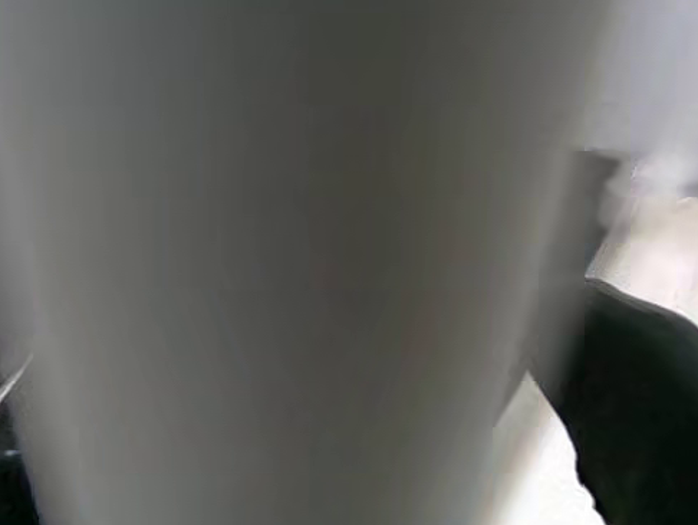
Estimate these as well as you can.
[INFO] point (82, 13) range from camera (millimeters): 41
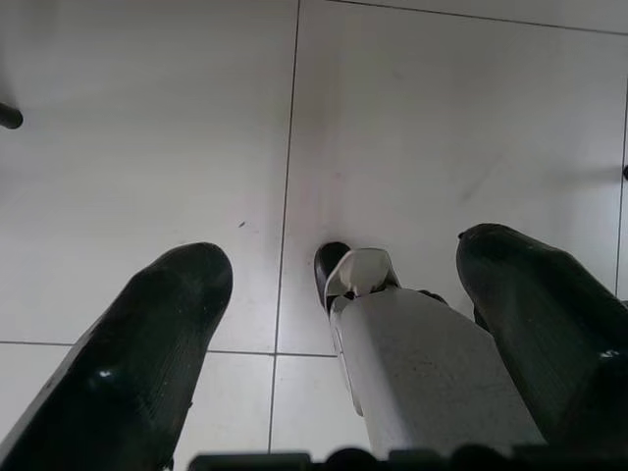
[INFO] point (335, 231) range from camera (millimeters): 626
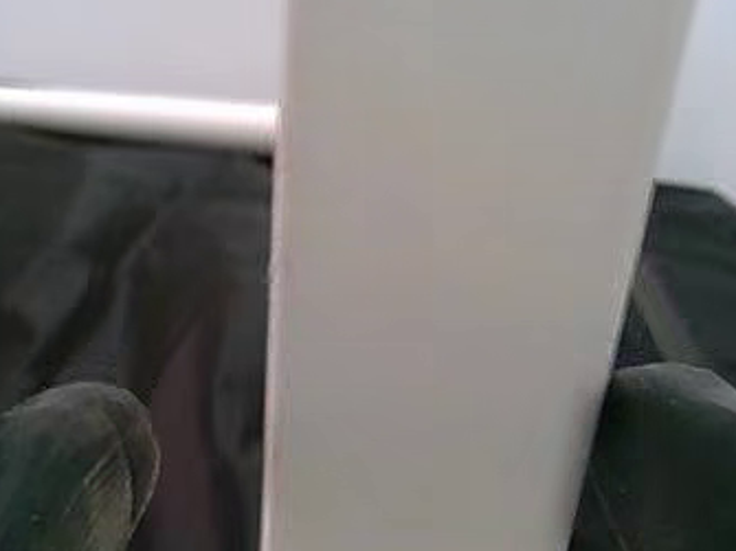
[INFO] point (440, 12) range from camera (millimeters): 78
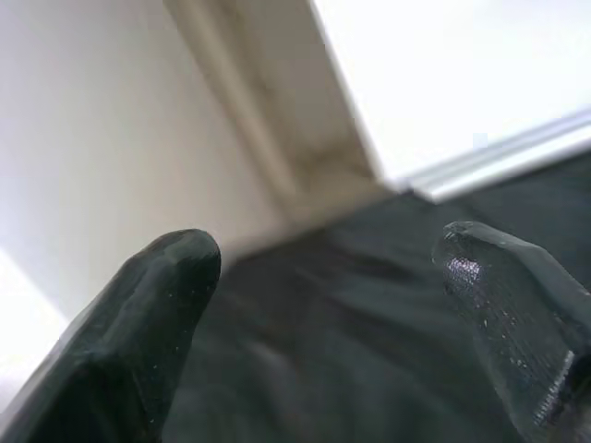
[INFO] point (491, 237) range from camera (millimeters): 78
